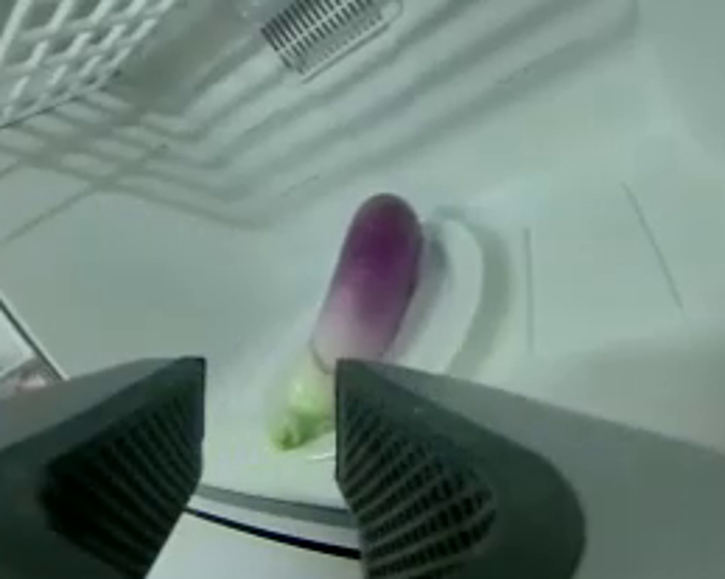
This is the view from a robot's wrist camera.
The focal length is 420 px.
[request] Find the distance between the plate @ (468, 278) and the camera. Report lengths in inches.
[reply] Around 10.3 inches.
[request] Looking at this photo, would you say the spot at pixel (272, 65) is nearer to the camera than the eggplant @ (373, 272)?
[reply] No.
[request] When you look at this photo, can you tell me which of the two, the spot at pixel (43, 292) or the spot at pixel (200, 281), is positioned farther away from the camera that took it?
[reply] The spot at pixel (200, 281).
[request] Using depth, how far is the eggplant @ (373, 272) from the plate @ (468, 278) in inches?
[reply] Around 2.4 inches.
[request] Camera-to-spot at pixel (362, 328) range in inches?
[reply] Around 8.7 inches.
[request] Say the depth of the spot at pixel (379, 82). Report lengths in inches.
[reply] Around 10.5 inches.
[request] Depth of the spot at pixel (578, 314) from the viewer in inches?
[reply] Around 7.7 inches.
